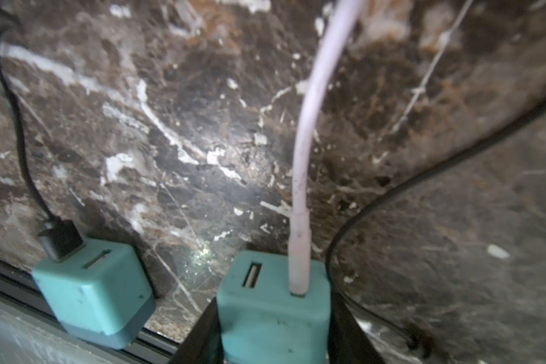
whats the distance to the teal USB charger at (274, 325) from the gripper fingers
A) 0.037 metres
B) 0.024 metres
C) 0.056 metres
B
